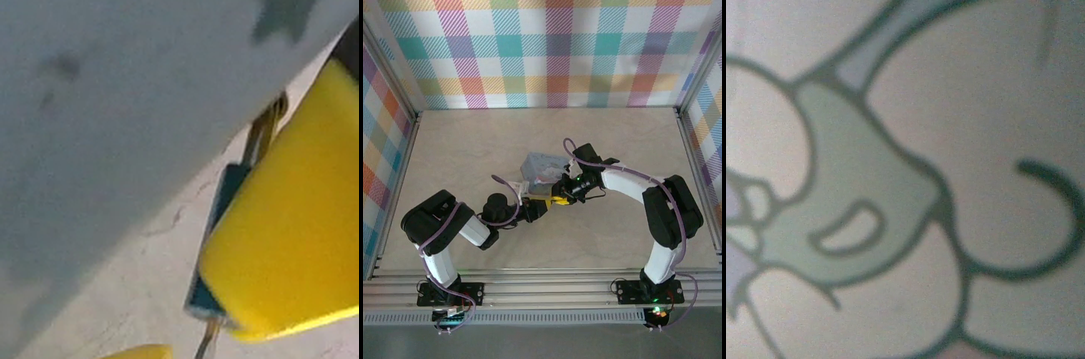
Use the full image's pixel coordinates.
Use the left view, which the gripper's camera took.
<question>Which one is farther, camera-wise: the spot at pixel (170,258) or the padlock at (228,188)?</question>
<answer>the spot at pixel (170,258)</answer>
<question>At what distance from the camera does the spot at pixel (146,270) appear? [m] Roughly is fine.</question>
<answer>around 0.21 meters</answer>
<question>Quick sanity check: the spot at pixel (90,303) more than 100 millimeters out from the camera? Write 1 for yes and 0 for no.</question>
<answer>1</answer>
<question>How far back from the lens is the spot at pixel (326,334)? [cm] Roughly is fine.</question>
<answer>around 26 centimeters</answer>
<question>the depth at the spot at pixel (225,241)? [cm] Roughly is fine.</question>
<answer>around 10 centimeters</answer>
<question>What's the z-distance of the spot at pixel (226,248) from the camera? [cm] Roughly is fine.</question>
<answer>around 10 centimeters</answer>
